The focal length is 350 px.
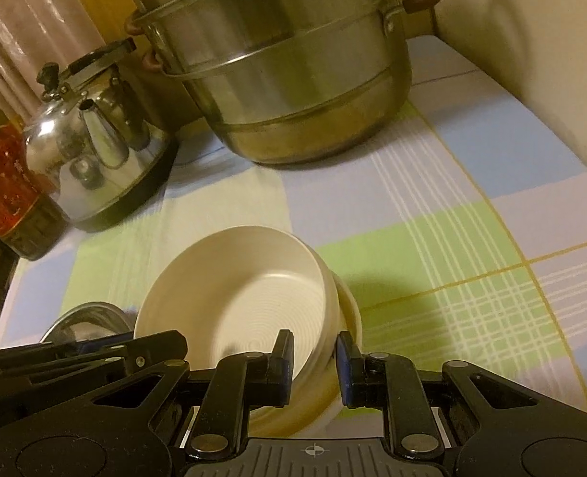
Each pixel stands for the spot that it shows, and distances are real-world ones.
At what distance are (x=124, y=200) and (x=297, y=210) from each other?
0.264 m

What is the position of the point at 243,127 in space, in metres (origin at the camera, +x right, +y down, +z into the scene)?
(-0.052, -0.113, 0.351)

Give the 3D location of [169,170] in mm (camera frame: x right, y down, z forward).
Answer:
(-183, -100, 502)

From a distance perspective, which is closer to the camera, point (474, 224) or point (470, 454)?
point (470, 454)

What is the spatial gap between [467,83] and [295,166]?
0.803ft

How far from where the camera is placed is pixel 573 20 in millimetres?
194

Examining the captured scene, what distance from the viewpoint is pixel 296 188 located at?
1.231 feet

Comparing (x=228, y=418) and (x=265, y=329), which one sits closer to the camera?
(x=228, y=418)

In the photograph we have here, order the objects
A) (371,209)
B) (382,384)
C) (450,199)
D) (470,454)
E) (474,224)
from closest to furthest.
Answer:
(470,454) < (382,384) < (474,224) < (450,199) < (371,209)

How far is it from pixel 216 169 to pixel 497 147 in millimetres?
337

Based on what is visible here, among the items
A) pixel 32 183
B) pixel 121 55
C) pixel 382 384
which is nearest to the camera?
pixel 382 384

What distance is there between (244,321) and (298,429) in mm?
72

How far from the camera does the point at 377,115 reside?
13.54 inches

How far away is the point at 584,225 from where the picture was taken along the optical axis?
223 millimetres

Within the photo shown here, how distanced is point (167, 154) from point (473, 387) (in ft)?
1.666

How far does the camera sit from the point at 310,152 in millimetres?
361

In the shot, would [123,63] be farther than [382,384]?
Yes

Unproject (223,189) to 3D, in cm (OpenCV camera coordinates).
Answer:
(-8.4, -5.9, 42.4)

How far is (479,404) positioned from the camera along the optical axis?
0.207 ft

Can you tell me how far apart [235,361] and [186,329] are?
0.368ft

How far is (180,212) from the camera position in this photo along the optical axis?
43.0cm

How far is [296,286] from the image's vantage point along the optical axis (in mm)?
193

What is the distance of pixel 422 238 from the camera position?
28.0 cm
